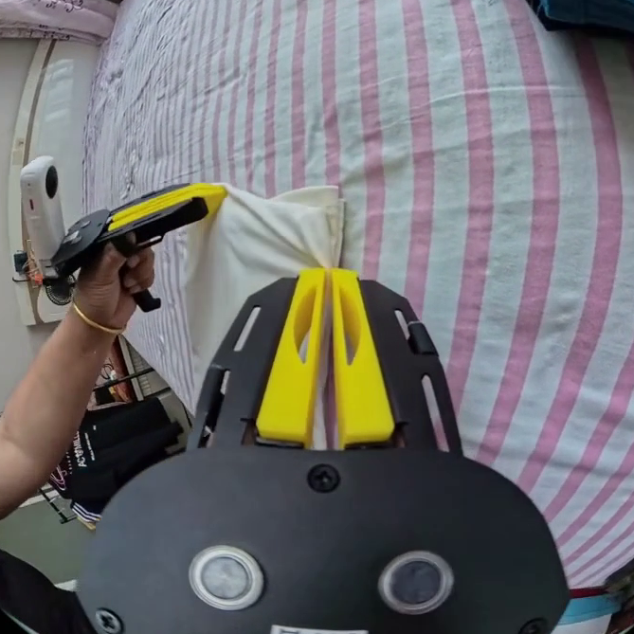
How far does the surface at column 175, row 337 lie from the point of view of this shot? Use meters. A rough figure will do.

0.51 meters

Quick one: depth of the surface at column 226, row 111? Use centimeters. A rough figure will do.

25 centimeters

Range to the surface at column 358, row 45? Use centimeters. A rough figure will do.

13 centimeters

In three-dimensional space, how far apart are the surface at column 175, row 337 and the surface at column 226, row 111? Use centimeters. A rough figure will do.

44 centimeters

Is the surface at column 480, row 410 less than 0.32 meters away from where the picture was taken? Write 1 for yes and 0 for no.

1

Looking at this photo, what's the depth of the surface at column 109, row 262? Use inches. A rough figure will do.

8 inches

